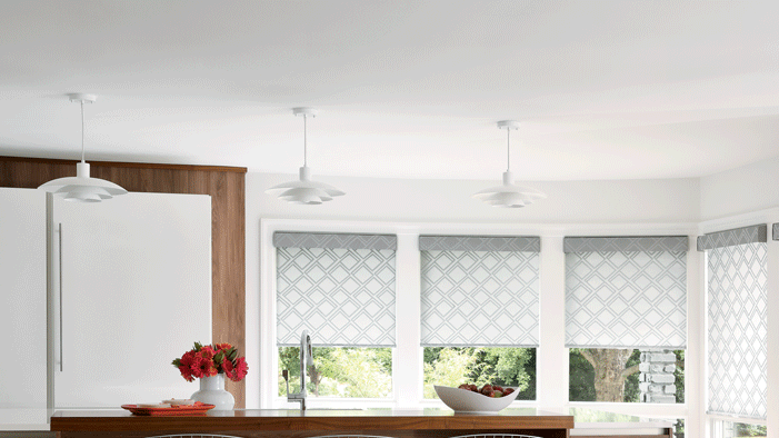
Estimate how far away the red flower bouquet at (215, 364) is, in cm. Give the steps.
Opposite edges: (172, 362), (245, 361)
Physical size ≈ 37.1 cm
Apparent size = √((245 − 172)² + (362 − 361)²) = 73 px
Focal length ≈ 900 px
Distance from the camera = focal length × physical size ÷ apparent size = 900 × 37.1 ÷ 73 = 457.4 cm
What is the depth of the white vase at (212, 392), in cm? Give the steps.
Opposite edges: (190, 398), (234, 398)
Physical size ≈ 22.5 cm
Apparent size = 234 − 190 = 44 px
Distance from the camera = focal length × physical size ÷ apparent size = 900 × 22.5 ÷ 44 = 460.2 cm
